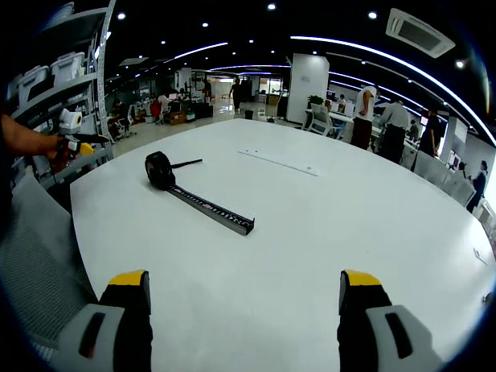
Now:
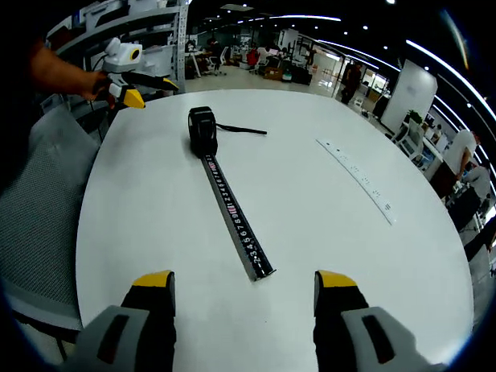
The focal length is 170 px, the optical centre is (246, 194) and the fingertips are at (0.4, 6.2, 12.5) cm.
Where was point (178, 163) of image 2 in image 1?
[151, 198]
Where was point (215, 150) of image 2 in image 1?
[174, 182]
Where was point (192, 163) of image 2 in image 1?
[161, 195]
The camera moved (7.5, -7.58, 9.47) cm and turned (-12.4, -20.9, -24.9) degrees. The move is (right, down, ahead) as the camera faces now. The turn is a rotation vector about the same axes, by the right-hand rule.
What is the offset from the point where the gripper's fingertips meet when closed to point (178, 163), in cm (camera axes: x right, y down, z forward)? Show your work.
In image 1: (151, 198)
Lens distortion: too large to triangulate
Depth by eye: about 29.8 cm
Right of the camera: about -12.7 cm
Down from the camera: about -5.8 cm
Offset = (right, down, depth) - fingertips = (-12.7, -5.8, 29.8) - (0.4, 6.2, 12.5) = (-13.1, -12.0, 17.3) cm
Between the fingers? no
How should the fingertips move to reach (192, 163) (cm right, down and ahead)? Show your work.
In image 1: (161, 195)
Lens distortion: too large to triangulate
Depth by eye: about 30.1 cm
Right of the camera: about -10.0 cm
Down from the camera: about -5.8 cm
Offset = (right, down, depth) - fingertips = (-10.0, -5.8, 30.1) - (0.4, 6.2, 12.5) = (-10.4, -12.0, 17.6) cm
Between the fingers? no
